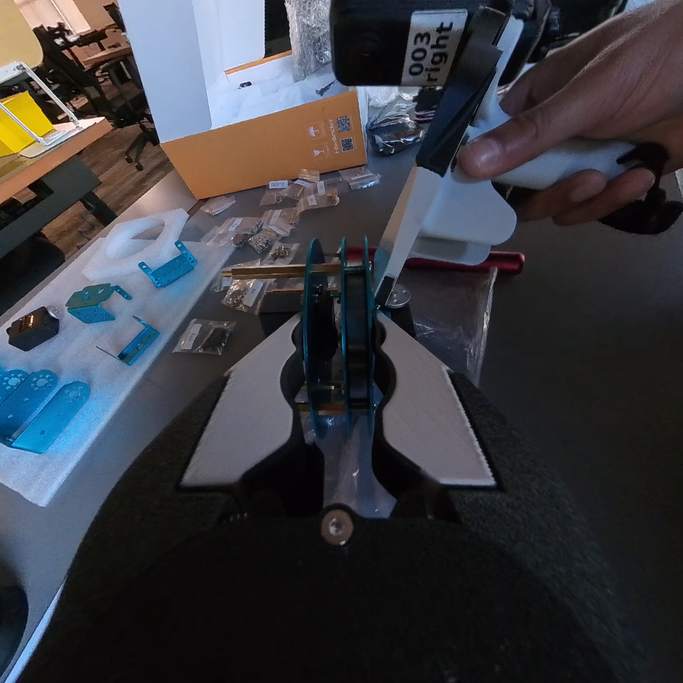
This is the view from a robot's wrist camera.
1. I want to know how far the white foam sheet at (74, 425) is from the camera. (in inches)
about 10.3 in
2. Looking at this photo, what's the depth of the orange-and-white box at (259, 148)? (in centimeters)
about 40.3 cm
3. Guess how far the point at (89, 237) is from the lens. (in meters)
about 2.230 m
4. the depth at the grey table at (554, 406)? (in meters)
about 0.189 m
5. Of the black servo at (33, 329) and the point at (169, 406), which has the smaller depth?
the point at (169, 406)
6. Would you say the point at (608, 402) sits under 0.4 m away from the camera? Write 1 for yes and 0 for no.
1
